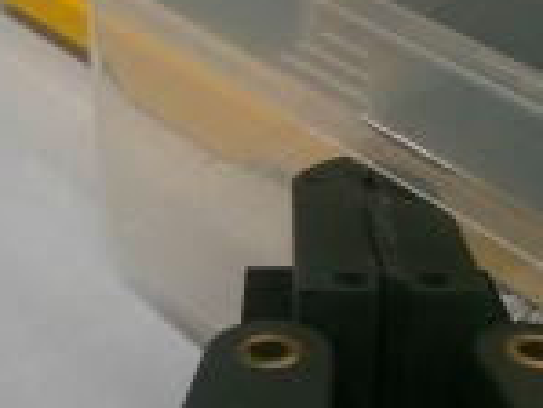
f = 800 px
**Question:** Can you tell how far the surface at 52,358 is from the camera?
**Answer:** roughly 17.6 cm

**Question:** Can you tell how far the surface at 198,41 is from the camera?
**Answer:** roughly 10.3 cm

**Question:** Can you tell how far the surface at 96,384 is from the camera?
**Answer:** roughly 17.3 cm

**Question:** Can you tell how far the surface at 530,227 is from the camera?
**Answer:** roughly 8.5 cm

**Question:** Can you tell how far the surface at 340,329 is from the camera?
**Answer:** roughly 7.2 cm

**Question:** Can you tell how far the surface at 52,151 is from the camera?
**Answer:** roughly 22.8 cm

